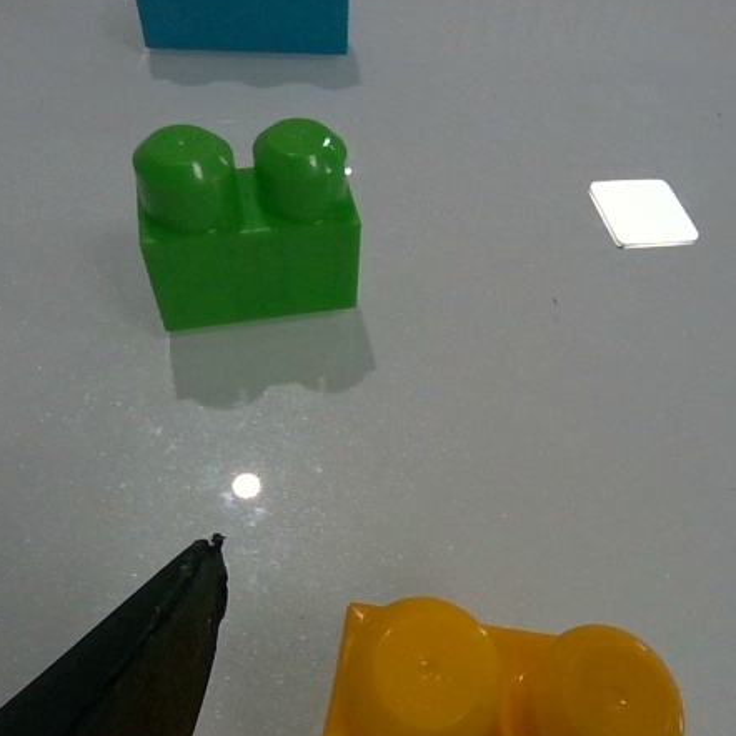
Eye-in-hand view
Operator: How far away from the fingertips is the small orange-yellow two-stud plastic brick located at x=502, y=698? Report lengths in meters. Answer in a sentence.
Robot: The distance separating the small orange-yellow two-stud plastic brick located at x=502, y=698 from the fingertips is 0.034 meters.
